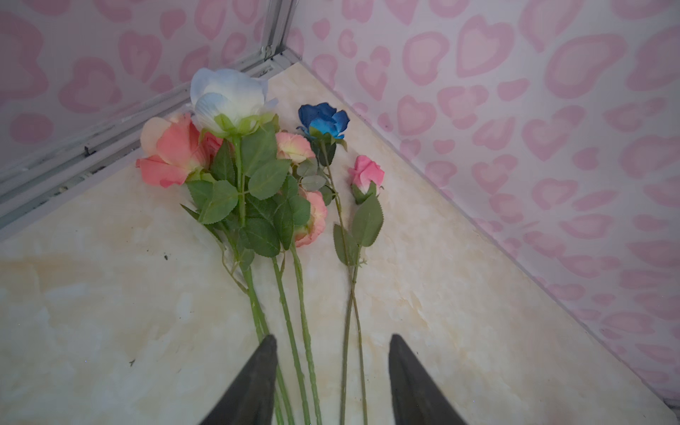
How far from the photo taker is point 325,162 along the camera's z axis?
1.173 feet

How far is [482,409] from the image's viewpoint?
0.323 meters

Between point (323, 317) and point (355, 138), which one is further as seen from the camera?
point (355, 138)

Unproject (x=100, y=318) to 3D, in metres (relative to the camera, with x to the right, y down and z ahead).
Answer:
(-0.195, 0.084, 0.199)

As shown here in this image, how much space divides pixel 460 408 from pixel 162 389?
13.47 inches

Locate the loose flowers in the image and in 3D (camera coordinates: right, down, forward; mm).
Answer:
(257,191), at (-78, -20, 249)

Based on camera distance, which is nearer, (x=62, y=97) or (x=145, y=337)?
(x=145, y=337)

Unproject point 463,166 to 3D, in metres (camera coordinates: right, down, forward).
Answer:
(0.255, -0.082, 0.462)

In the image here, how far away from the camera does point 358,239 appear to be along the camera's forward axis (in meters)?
0.324

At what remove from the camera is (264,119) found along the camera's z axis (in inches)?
10.05

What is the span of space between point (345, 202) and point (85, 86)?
1.073 feet

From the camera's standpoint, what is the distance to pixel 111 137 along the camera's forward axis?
29.6 centimetres

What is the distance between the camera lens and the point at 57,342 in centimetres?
18.4

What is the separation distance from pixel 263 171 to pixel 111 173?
15.7 cm

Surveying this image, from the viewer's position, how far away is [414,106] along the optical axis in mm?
435

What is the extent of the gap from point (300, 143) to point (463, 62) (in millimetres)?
284

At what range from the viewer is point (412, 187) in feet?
1.472

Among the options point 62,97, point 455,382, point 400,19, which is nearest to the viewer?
point 62,97
